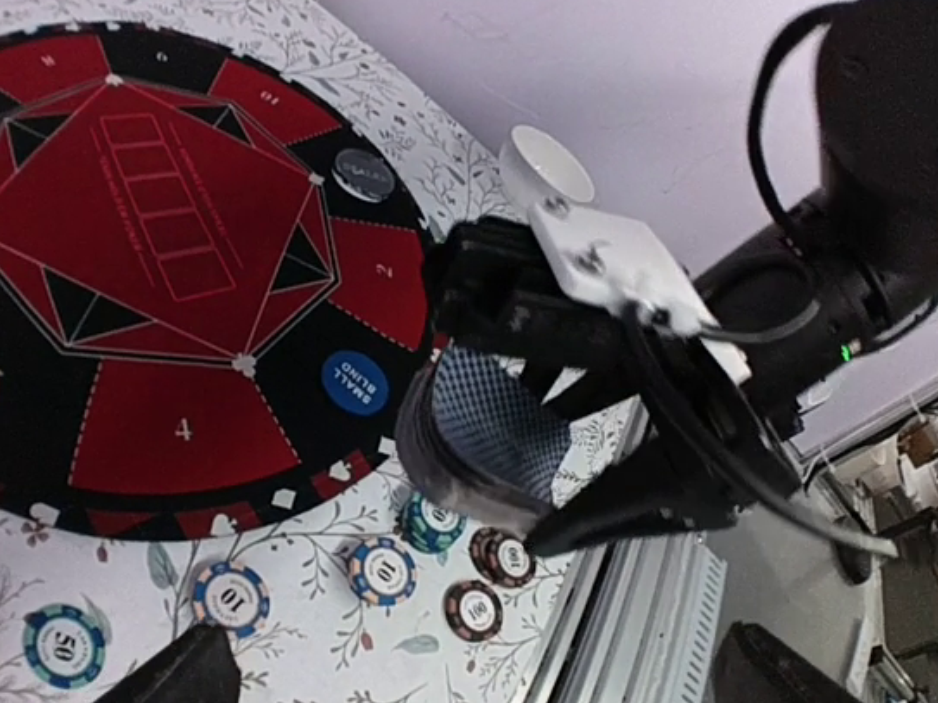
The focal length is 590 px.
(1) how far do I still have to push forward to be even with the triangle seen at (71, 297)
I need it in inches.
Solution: 8.4 in ahead.
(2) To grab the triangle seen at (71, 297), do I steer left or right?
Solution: Going by the photo, left.
